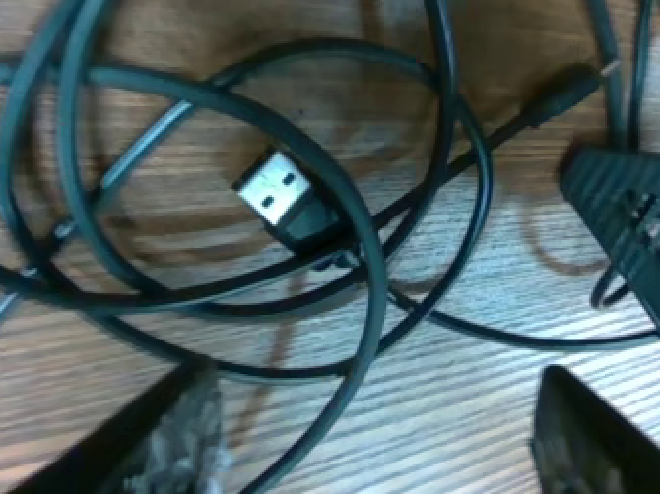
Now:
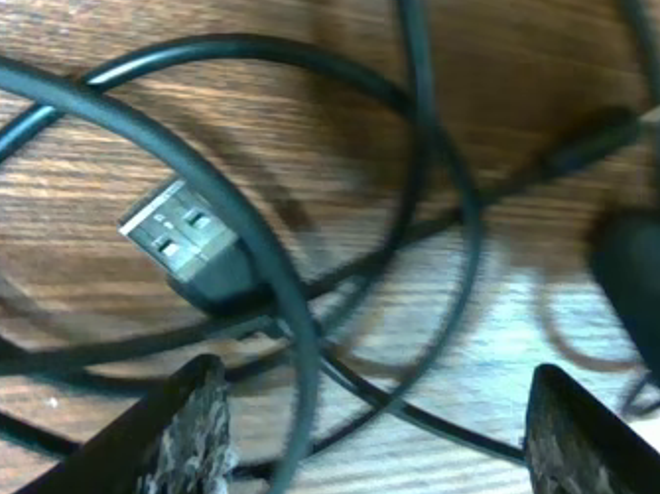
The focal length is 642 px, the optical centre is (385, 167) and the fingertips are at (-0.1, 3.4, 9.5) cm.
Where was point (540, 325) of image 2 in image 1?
[527, 241]
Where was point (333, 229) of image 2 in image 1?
[377, 178]
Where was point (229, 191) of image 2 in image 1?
[321, 156]
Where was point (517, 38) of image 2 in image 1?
[505, 19]
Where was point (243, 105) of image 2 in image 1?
[315, 88]
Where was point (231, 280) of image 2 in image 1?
[312, 225]
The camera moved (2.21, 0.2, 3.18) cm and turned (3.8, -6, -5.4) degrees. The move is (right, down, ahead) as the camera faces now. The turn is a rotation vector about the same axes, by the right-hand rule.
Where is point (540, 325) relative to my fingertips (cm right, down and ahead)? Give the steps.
In image 1: (527, 241)
Lens distortion: small
Corrected for the turn = (527, 241) rotated by (-3.8, 6, 5.4) degrees = (591, 304)
Parallax in x = 591 - 540 = 51 px
Pixels from centre = 591 - 385 = 206 px
Depth = (focal length * move right - pixels from centre * move ahead) / parallax = (642 * 2.21 - 206 * 3.18) / 51 = (1418.82 - 655.08) / 51 = 763.74 / 51 = 15.0 cm
Right of the camera = (x - centre x) * depth / focal length = (540 - 385) * 15.0 / 642 = 3.6 cm
Down from the camera = (y - centre y) * depth / focal length = (325 - 167) * 15.0 / 642 = 3.7 cm
Offset = (right, down, depth) - fingertips = (3.6, 3.7, 15.0) - (-0.1, 3.4, 9.5) = (3.7, 0.3, 5.5) cm
Is that point where the fingertips would close? no
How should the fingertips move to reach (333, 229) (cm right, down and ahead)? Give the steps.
In image 1: (377, 178)
Lens distortion: small
Corrected for the turn = (377, 178) rotated by (-3.8, 6, 5.4) degrees = (441, 223)
Parallax in x = 441 - 333 = 108 px
Pixels from centre = 441 - 385 = 56 px
Depth = (focal length * move right - pixels from centre * move ahead) / parallax = (642 * 2.21 - 56 * 3.18) / 108 = (1418.82 - 178.08) / 108 = 1240.74 / 108 = 11.5 cm
Right of the camera = (x - centre x) * depth / focal length = (333 - 385) * 11.5 / 642 = -0.9 cm
Down from the camera = (y - centre y) * depth / focal length = (229 - 167) * 11.5 / 642 = 1.1 cm
Offset = (right, down, depth) - fingertips = (-0.9, 1.1, 11.5) - (-0.1, 3.4, 9.5) = (-0.8, -2.3, 2.0) cm
Is that point where the fingertips would close? no
